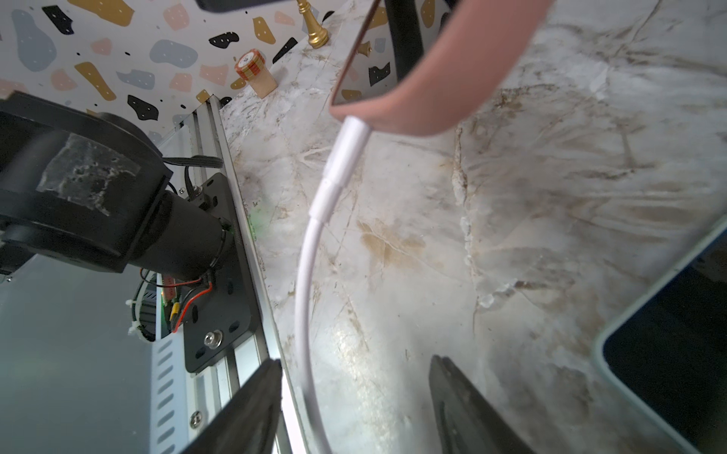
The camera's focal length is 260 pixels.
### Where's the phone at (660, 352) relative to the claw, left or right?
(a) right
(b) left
a

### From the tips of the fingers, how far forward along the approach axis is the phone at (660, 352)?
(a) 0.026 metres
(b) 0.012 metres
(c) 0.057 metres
b

